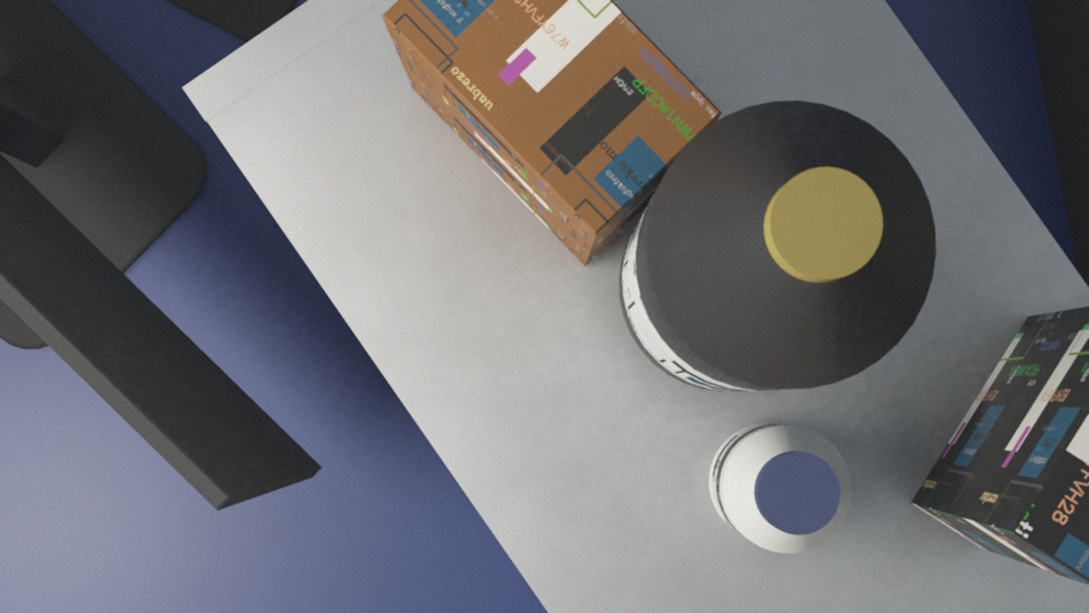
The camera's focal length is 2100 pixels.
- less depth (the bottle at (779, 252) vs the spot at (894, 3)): The bottle at (779, 252)
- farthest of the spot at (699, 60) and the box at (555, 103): The spot at (699, 60)
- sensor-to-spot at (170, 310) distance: 130.0 cm
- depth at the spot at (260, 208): 130.3 cm
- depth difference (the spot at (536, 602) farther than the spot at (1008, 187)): 42.1 cm
